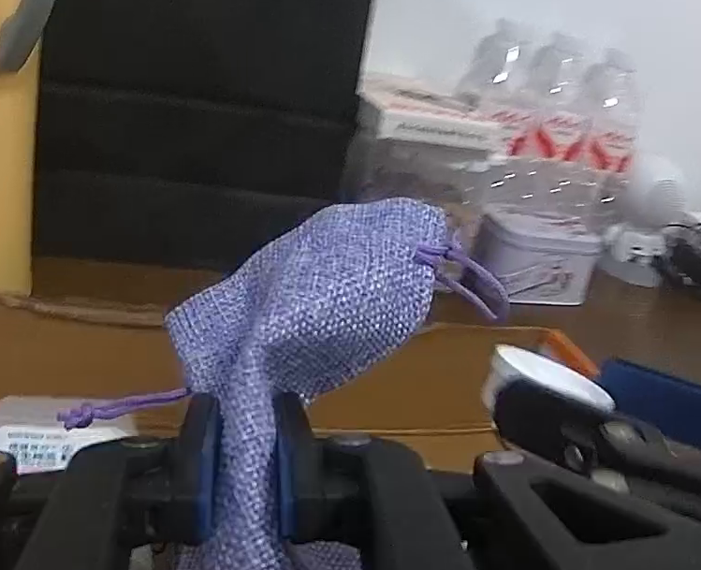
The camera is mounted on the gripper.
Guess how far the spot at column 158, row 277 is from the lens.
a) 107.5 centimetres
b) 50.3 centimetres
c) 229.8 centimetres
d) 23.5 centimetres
b) 50.3 centimetres

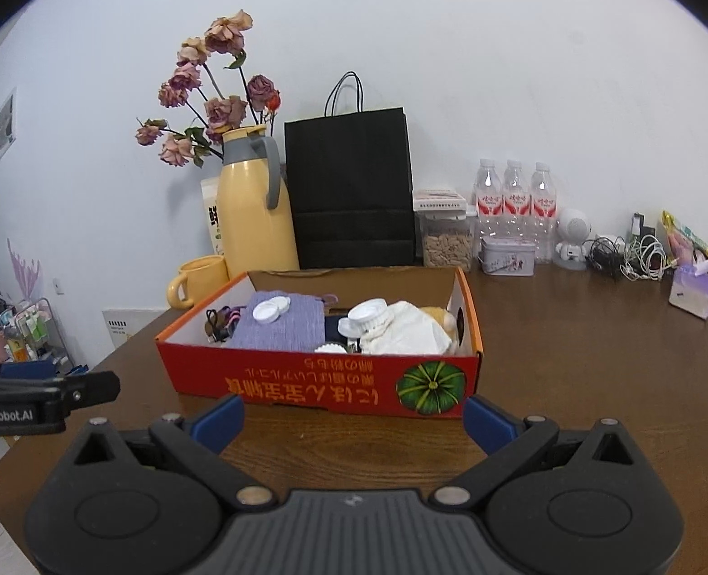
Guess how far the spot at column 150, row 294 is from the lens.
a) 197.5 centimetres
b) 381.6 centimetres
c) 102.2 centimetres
c) 102.2 centimetres

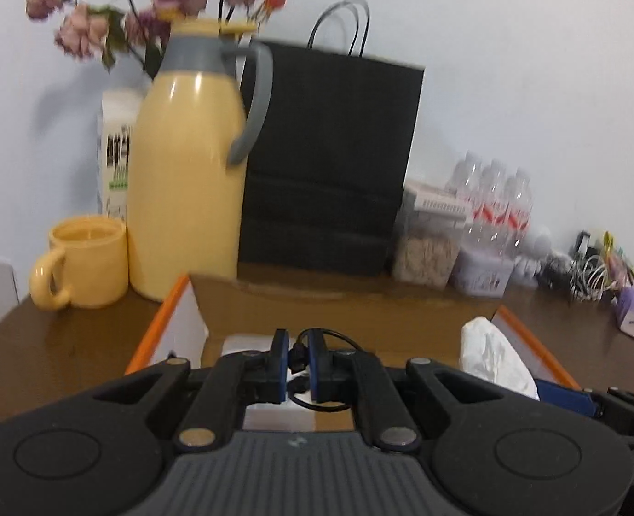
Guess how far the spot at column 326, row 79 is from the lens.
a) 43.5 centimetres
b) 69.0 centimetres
a) 43.5 centimetres

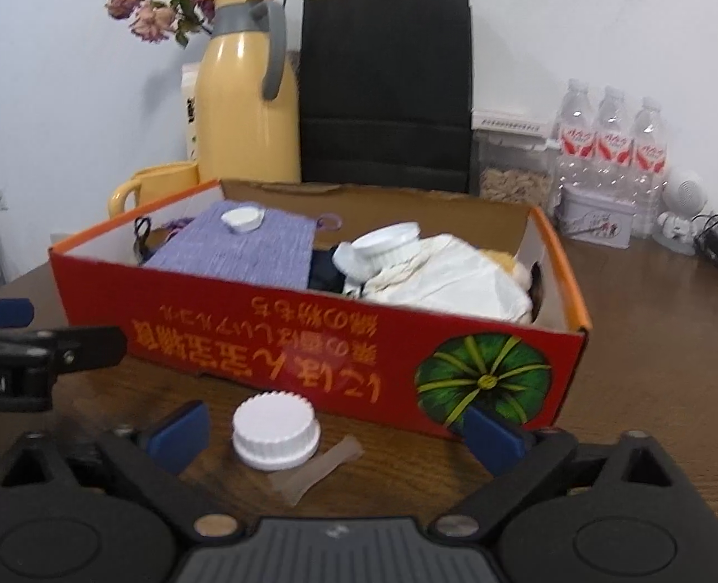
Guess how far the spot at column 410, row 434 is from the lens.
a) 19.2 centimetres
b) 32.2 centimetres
a) 19.2 centimetres

